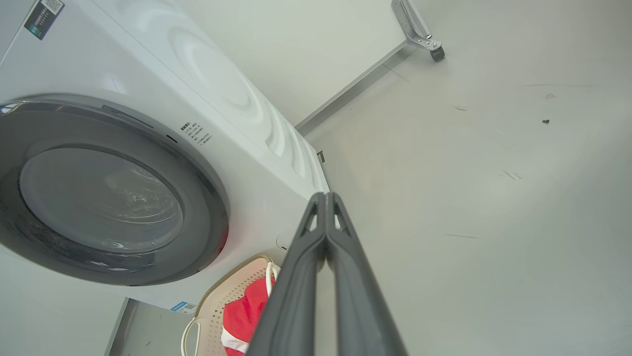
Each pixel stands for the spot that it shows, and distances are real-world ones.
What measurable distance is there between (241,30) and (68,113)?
634 mm

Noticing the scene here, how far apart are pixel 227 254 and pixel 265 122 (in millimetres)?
339

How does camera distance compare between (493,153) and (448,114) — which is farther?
(448,114)

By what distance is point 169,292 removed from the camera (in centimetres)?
64.3

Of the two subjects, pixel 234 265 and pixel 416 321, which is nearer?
pixel 416 321

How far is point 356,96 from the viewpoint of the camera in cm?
104.0

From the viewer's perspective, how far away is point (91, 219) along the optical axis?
518mm

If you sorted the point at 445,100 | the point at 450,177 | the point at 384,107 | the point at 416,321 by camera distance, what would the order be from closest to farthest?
1. the point at 416,321
2. the point at 450,177
3. the point at 445,100
4. the point at 384,107

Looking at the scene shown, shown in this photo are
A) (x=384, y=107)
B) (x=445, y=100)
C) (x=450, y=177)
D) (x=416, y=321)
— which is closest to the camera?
(x=416, y=321)

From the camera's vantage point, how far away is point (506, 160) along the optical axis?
1.569 feet

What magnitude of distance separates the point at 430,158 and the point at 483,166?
11.9cm

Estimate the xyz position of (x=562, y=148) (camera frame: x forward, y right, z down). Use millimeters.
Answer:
(425, 458, -48)

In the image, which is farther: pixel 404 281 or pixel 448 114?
pixel 448 114

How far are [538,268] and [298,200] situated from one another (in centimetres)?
41.8

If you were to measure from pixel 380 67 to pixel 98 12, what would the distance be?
966mm

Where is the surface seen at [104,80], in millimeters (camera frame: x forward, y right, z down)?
(326, -287, -130)

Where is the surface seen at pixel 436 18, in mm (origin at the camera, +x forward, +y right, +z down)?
(1023, 530, -673)

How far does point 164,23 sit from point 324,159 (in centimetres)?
59.2

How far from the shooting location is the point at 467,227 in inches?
17.72

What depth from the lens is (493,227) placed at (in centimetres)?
42.3

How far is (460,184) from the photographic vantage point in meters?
0.51

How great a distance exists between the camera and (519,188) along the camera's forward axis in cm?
43.3

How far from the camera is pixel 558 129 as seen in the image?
449mm
